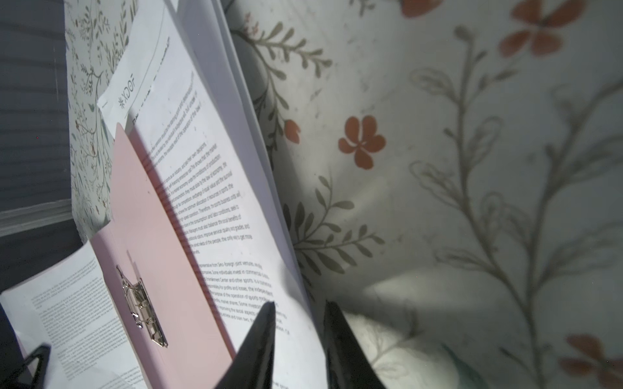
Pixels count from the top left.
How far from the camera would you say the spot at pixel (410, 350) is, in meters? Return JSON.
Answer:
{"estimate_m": 0.082}
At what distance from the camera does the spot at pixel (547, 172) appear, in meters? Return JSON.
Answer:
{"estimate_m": 0.051}
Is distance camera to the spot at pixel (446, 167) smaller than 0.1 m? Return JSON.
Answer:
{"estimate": true}
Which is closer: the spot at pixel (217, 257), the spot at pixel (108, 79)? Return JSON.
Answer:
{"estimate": "spot at pixel (217, 257)"}
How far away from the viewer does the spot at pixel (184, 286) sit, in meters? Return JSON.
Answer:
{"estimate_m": 0.192}
